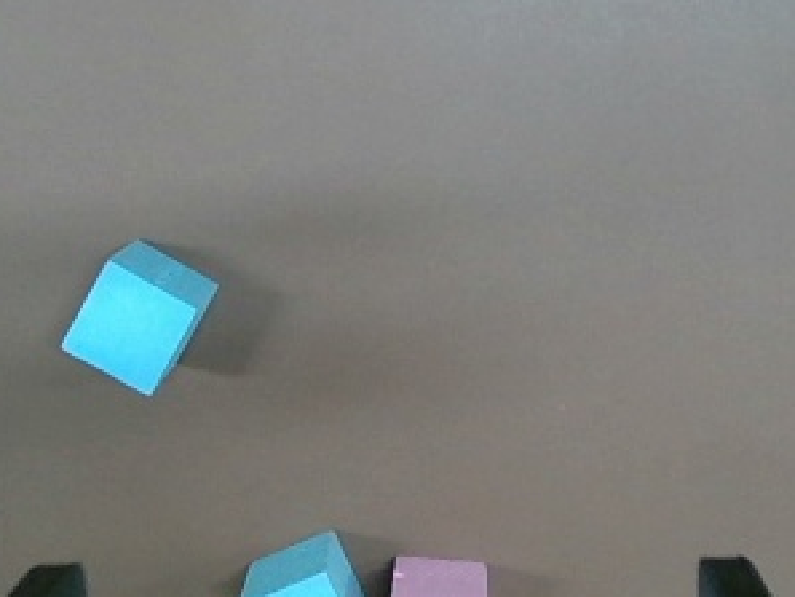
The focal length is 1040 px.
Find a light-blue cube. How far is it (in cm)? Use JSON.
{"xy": [145, 306], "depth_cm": 58.9}
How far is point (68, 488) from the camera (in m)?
0.667
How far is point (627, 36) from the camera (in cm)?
62.8
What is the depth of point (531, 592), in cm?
68.1
